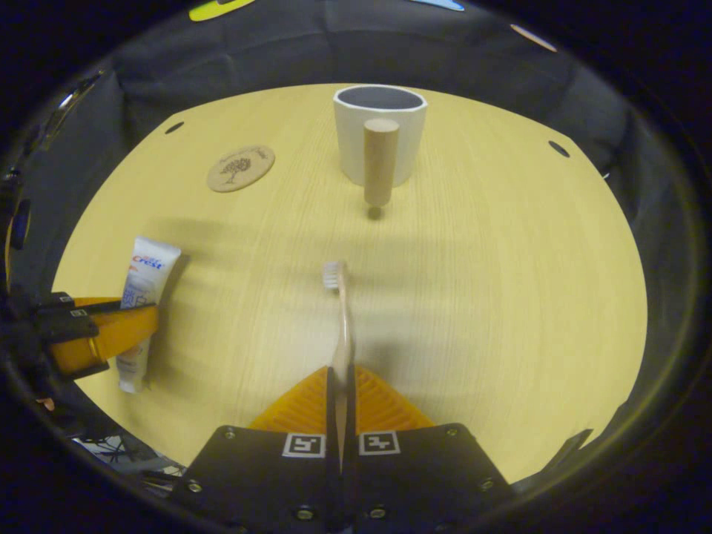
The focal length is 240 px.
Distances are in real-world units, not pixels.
Going straight from point (164, 407) to point (254, 190) covers 27.9 cm.
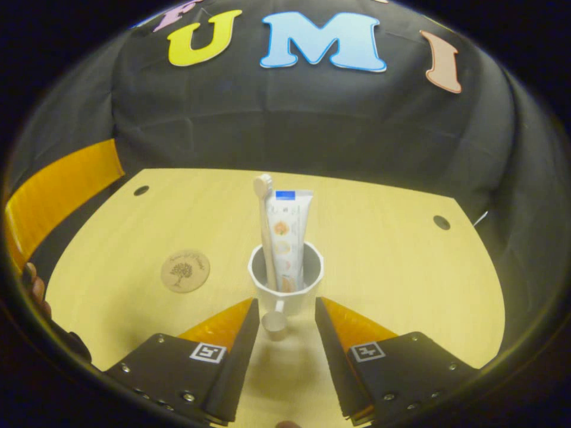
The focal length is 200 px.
Going straight from point (320, 271) to point (386, 240) covers 22.5 cm.
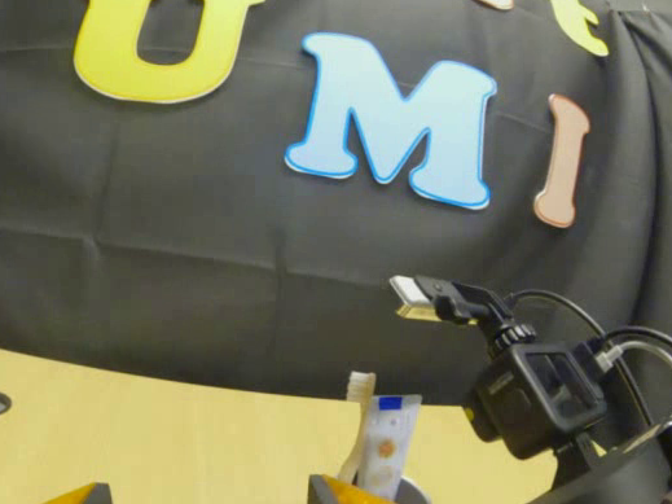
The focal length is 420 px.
Going straight from point (29, 404) to point (276, 242) covers 53.4 cm.
